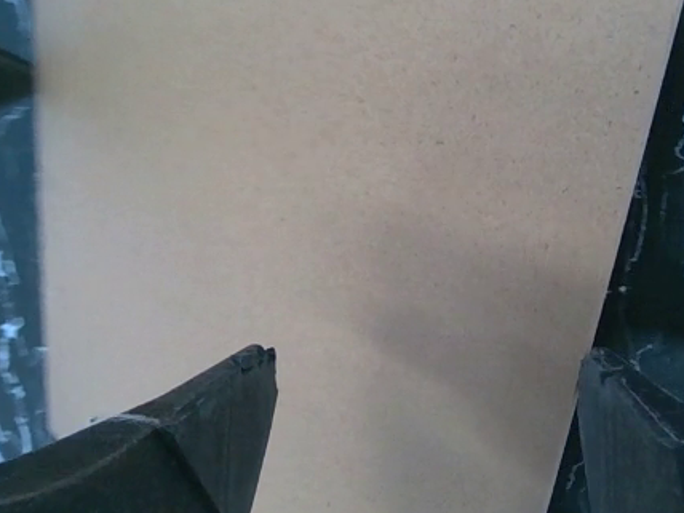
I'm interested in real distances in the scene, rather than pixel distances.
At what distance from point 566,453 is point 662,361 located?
46 millimetres

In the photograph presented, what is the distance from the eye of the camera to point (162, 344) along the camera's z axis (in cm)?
33.5

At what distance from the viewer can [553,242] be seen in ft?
0.66

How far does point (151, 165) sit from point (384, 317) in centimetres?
12.9

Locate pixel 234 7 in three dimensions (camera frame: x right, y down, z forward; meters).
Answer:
(-0.037, -0.090, 0.263)

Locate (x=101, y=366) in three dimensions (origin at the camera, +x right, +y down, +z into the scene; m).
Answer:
(-0.119, 0.056, 0.372)

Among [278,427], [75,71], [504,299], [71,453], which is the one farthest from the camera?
[75,71]

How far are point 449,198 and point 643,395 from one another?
0.12 m

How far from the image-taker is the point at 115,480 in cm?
8.4

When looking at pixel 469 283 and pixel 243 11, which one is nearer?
pixel 469 283

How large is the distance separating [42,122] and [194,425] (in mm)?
289

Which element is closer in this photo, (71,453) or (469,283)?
(71,453)

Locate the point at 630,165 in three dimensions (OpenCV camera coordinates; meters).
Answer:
(0.080, -0.025, 0.182)

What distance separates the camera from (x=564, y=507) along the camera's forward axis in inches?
8.64

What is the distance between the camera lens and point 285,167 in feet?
0.86

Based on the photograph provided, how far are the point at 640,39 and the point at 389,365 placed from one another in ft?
0.45

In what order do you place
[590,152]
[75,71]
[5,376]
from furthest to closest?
[5,376], [75,71], [590,152]

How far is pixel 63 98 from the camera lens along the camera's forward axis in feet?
1.12

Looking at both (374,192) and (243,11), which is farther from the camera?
(243,11)

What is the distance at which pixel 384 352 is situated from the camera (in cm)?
25.2

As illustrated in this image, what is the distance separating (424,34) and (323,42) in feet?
0.13

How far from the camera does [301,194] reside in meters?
0.26

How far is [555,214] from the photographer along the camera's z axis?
0.20 meters
